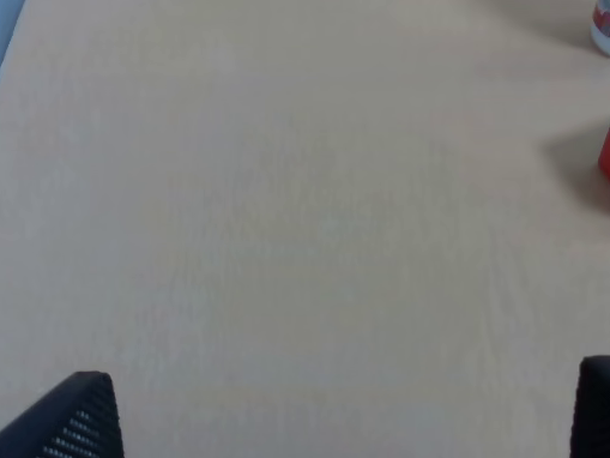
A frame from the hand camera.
the point at (x=368, y=194) range from camera (inches): 17.9
distance from camera to the point at (x=164, y=103) (inches): 20.3
sensor-to-point at (x=388, y=106) distance (inches): 19.5
the point at (x=316, y=245) distance from viewpoint (inches): 17.2
which nearer the point at (x=102, y=46) vs the point at (x=185, y=421): point at (x=185, y=421)
the point at (x=170, y=449) camera distance (inches): 14.7
point-to-point distance the point at (x=185, y=421)–the point at (x=368, y=194) (inches): 6.9
